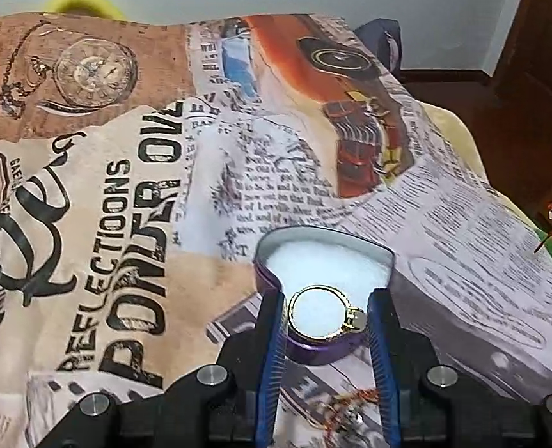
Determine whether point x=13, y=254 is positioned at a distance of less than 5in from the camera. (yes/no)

no

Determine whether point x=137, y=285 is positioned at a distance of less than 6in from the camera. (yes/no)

no

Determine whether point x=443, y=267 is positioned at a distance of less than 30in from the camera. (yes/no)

yes

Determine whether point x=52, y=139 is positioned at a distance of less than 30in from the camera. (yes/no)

yes

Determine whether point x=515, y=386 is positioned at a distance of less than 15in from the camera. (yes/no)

yes

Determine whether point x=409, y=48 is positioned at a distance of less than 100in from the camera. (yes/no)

yes

